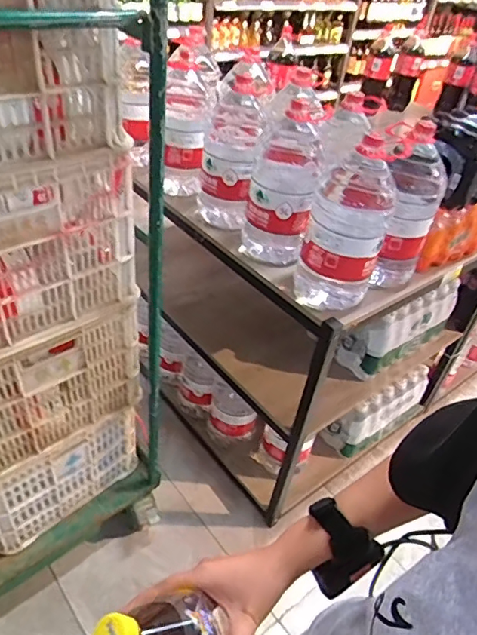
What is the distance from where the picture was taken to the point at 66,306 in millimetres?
928

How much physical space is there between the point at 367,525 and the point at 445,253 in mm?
902

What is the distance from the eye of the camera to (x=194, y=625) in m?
0.400

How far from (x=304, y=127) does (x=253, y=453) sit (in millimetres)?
1057

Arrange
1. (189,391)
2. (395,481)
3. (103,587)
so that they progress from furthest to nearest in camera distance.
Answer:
(189,391) → (103,587) → (395,481)

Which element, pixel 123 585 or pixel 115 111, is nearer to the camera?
pixel 115 111

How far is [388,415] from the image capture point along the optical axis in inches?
64.35

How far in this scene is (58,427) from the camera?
1102mm

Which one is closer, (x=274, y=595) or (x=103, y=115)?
(x=274, y=595)

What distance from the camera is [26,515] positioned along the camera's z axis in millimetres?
1209

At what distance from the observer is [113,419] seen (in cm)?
125.6

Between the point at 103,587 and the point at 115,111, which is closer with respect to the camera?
the point at 115,111

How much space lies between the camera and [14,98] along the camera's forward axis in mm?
668

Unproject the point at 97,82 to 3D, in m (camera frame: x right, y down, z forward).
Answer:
(-0.201, -0.336, 0.725)

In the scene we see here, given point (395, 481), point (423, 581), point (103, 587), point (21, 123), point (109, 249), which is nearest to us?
point (423, 581)

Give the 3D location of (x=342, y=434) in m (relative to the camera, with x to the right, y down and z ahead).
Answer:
(0.337, 0.381, 1.649)

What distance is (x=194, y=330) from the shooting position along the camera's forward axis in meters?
1.579

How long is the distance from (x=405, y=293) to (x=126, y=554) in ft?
3.492

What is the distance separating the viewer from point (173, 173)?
1.372 meters

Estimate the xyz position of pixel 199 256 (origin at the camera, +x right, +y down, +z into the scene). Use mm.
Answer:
(-149, -235, 1939)

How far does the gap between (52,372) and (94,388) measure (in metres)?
0.132

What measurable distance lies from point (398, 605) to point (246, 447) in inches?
55.57

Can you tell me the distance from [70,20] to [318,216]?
51.9 cm
